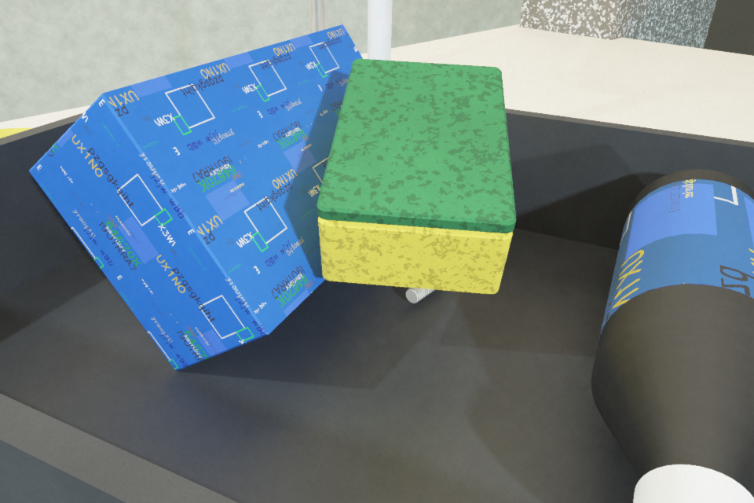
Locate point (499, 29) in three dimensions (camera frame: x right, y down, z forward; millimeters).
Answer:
(223, -406, 1074)

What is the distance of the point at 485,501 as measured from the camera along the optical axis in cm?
19.7

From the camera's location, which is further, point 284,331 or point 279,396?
point 284,331

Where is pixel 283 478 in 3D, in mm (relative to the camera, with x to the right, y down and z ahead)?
(-32, 78, 203)

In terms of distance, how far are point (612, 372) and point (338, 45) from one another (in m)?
0.22

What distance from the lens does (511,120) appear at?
34.2 cm

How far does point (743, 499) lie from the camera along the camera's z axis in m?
0.14

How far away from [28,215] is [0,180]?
0.95 inches

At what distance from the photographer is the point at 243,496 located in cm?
19.7

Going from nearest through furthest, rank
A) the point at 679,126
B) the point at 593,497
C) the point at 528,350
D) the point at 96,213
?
the point at 593,497
the point at 96,213
the point at 528,350
the point at 679,126

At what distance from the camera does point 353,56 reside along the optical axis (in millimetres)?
327

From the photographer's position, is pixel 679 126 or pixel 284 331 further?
pixel 679 126

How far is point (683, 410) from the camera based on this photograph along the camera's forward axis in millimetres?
167

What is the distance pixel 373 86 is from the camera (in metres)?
0.26

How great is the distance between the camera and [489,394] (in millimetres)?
241

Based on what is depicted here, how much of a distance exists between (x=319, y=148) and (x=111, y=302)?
13.0cm

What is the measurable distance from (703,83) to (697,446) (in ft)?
2.33
